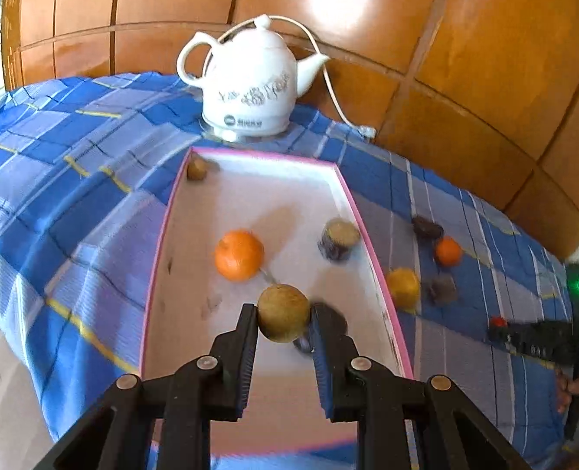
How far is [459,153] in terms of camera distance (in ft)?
1.607

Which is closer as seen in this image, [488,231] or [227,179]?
[227,179]

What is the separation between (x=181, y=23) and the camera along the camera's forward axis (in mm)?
445

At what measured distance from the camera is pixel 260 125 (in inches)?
15.03

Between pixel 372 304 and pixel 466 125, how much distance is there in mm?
478

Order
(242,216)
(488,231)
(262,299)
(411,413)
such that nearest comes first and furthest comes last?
(411,413), (262,299), (242,216), (488,231)

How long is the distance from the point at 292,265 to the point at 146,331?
0.474 feet

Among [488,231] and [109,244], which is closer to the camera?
[109,244]

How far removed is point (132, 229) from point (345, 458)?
26.9 cm

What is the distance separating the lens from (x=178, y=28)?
17.97 inches

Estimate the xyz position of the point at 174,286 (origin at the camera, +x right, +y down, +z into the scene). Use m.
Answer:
(-0.096, 0.043, 0.205)

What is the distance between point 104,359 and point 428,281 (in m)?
0.341

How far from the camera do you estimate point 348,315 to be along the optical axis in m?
0.228

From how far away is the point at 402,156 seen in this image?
54.5 cm

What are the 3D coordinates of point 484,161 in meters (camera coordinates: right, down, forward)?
(0.450, -0.171, 0.477)

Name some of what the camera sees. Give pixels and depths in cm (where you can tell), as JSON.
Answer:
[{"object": "round tan-brown fruit", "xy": [283, 311], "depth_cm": 10.8}, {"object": "pink-rimmed white tray", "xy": [180, 217], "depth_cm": 25.4}, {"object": "wooden wall panels", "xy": [479, 48]}, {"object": "cut dark fruit", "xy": [338, 238], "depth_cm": 25.2}, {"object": "white electric kettle", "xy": [250, 87], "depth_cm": 33.3}, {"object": "small brown fruit", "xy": [197, 168], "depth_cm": 28.8}]

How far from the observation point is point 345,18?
381 mm

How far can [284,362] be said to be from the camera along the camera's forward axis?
0.186 meters
